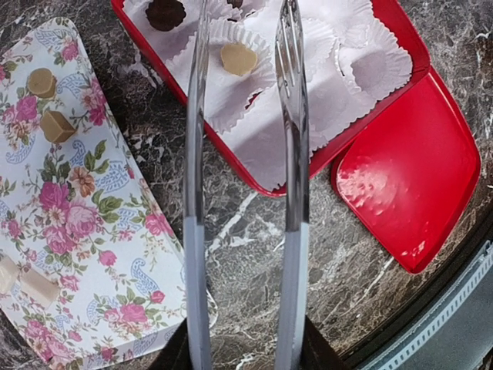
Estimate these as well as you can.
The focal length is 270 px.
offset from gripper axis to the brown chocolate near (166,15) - 5.8 centimeters left, 13.7 centimeters up
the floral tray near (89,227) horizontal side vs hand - left
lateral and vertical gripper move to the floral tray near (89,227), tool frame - 12.5 centimeters left, 2.0 centimeters down
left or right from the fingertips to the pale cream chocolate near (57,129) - left
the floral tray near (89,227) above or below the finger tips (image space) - above
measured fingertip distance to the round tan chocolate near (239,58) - 17.0 centimeters
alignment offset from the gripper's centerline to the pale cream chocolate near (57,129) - 13.5 centimeters left, 6.1 centimeters up
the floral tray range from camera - 18.9 centimeters
